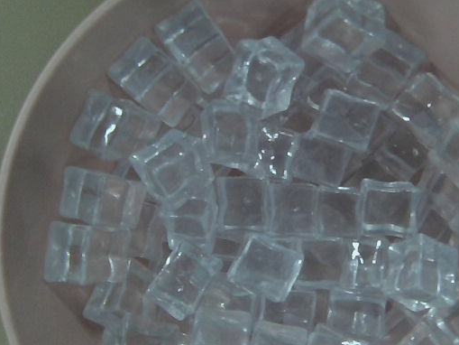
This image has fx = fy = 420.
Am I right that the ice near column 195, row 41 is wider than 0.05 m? no
